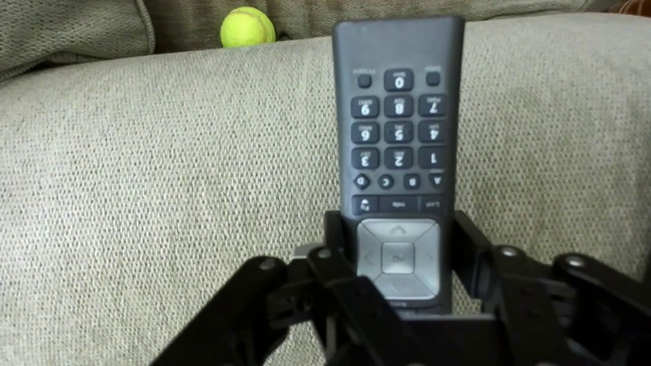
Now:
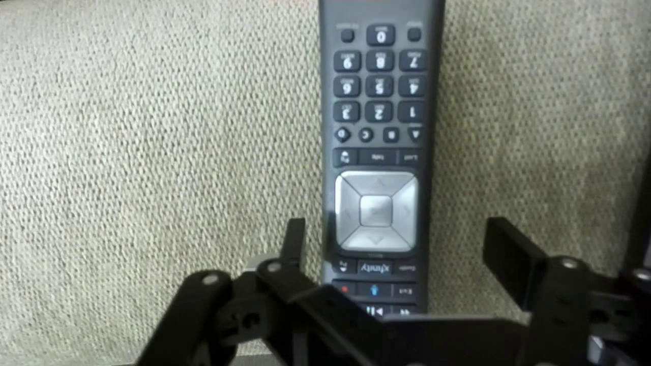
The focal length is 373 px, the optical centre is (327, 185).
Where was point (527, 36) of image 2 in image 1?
[557, 150]
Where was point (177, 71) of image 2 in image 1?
[272, 157]
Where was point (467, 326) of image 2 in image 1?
on the gripper
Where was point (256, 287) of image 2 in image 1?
on the gripper
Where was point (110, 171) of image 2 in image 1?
[212, 235]
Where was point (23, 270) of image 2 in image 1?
[129, 310]
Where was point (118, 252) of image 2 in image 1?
hidden
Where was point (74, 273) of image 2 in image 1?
[171, 315]
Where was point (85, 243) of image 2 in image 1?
[184, 292]
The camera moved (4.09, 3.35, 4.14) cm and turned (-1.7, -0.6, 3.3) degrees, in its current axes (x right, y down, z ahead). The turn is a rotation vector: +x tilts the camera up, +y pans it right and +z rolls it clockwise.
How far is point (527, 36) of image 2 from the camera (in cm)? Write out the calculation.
Same point in image 1: (557, 150)
Lens distortion: small
Without the rotation = (557, 150) rotated by (1.7, 0.6, -3.3) degrees = (561, 125)
Parallax in y = 125 - 36 = 89 px
Pixels from centre = 125 - 185 = -60 px
Depth = (focal length * move down - pixels from centre * move ahead) / parallax = (373 * 3.35 - (-60) * 4.14) / 89 = (1249.55 - (-248.4)) / 89 = 1497.95 / 89 = 16.8 cm
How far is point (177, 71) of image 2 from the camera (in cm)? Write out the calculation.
Same point in image 1: (272, 157)
Lens distortion: small
Without the rotation = (272, 157) rotated by (1.7, 0.6, -3.3) degrees = (274, 149)
Parallax in x = 274 - 177 = 97 px
Pixels from centre = 274 - 327 = -53 px
Depth = (focal length * move right - pixels from centre * move ahead) / parallax = (373 * 4.09 - (-53) * 4.14) / 97 = (1525.57 - (-219.42)) / 97 = 1744.99 / 97 = 18.0 cm
